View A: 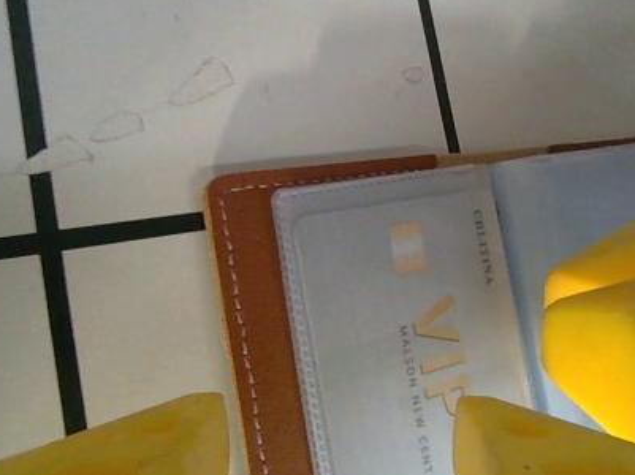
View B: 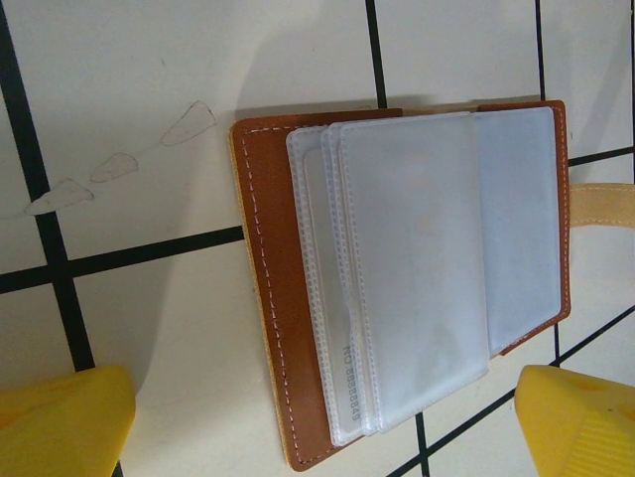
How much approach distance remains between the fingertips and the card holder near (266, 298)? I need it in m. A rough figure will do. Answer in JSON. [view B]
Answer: {"answer_m": 0.02}
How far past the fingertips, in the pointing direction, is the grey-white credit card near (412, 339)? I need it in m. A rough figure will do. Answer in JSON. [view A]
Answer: {"answer_m": 0.04}
